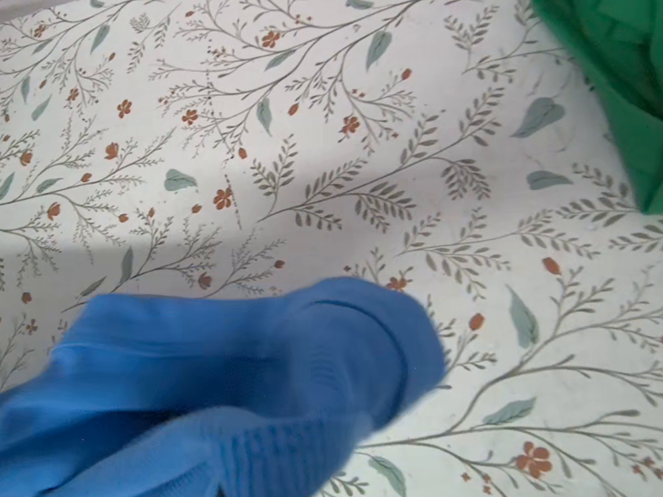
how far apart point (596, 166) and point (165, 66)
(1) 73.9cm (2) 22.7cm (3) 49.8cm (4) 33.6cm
4
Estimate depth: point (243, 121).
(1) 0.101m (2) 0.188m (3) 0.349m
3
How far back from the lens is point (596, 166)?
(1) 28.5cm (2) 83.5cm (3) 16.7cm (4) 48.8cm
1
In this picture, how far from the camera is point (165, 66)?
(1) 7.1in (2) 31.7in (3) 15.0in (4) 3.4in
3
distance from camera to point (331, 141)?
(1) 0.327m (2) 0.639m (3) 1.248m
1
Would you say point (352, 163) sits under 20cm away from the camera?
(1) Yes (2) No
2
